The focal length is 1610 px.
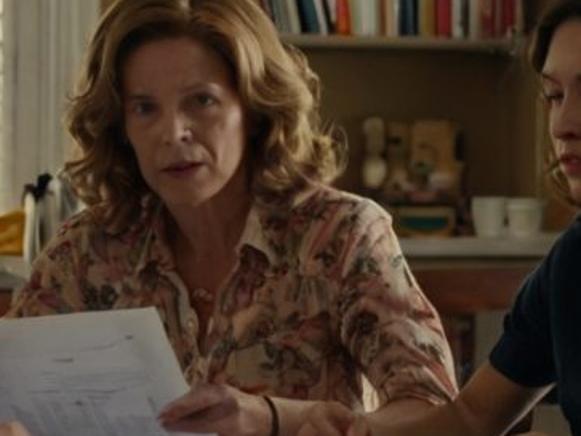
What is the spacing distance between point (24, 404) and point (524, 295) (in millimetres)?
650

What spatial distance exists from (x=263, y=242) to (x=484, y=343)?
2.28m

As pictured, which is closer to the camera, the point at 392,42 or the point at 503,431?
the point at 503,431

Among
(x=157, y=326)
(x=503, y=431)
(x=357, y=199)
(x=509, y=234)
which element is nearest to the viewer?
(x=157, y=326)

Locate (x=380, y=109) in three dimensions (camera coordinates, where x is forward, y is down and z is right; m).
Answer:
(4.67, -0.31, 0.25)

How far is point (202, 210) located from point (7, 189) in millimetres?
2390

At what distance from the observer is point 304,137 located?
7.08ft

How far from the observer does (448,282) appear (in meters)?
2.49

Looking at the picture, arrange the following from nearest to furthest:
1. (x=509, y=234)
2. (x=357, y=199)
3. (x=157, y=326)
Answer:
1. (x=157, y=326)
2. (x=357, y=199)
3. (x=509, y=234)

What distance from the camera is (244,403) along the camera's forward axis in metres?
1.63

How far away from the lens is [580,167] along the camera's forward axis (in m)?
1.70

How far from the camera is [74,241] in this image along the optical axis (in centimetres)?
217

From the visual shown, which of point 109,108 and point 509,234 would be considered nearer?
point 109,108

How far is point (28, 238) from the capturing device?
3873 mm

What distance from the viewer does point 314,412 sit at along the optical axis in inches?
66.1

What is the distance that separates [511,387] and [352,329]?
222 millimetres

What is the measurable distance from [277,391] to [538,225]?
251 centimetres

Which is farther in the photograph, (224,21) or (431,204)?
(431,204)

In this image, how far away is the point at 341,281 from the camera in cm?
200

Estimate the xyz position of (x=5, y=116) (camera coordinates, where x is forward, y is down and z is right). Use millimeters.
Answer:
(4419, -282, -788)

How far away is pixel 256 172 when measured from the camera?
2.13 meters

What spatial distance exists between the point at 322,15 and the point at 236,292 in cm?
244

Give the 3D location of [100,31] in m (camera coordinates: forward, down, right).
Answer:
(2.18, -0.25, -0.26)
